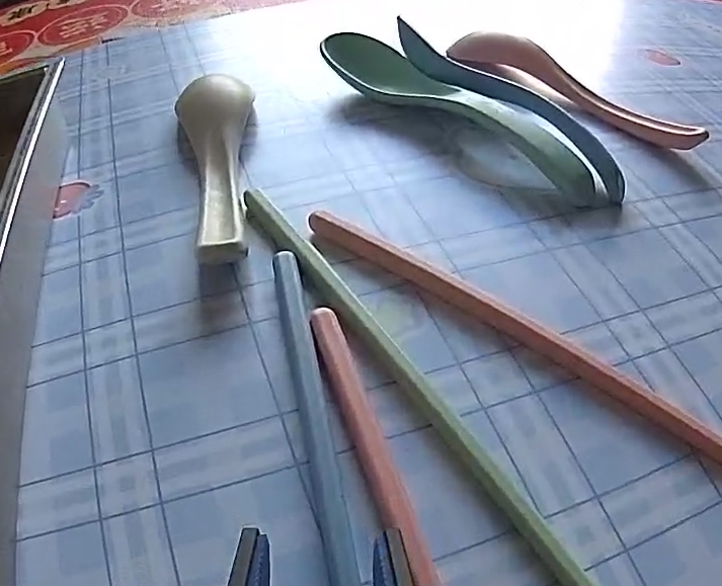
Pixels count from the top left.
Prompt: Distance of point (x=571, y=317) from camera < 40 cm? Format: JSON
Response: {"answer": true}

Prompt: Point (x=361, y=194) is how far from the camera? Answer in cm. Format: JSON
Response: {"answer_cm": 22.7}

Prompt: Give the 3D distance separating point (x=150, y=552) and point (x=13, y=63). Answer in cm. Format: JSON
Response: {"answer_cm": 36.8}

